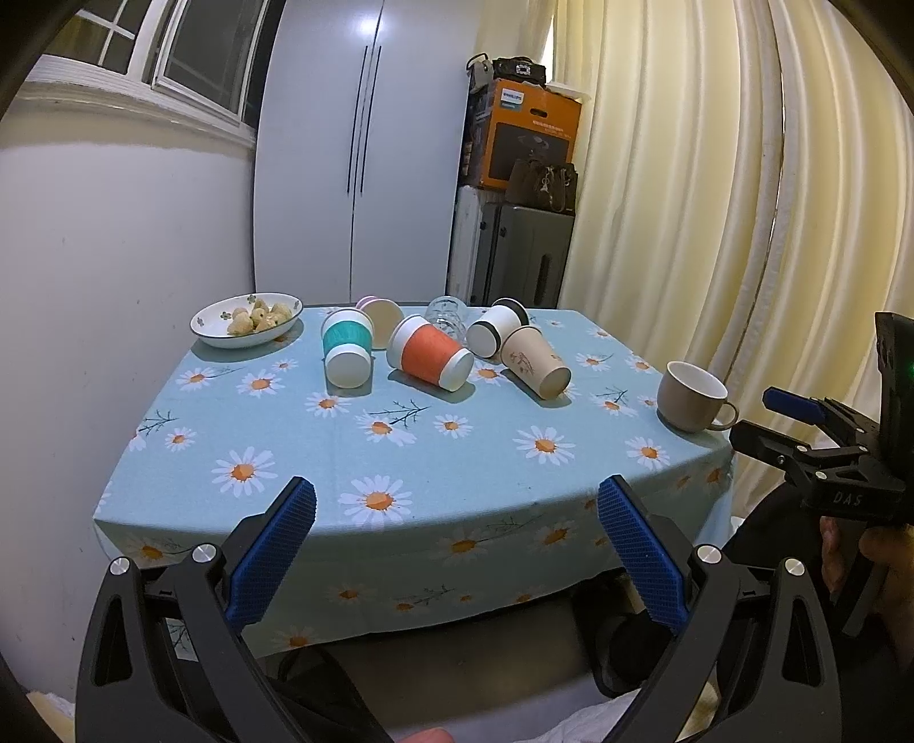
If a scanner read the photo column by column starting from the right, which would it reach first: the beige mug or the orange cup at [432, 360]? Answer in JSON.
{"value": "the beige mug"}
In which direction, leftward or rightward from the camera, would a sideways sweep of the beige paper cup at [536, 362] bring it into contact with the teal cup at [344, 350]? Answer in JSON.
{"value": "leftward"}
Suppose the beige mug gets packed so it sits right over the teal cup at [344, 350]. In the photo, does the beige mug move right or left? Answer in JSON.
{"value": "left"}
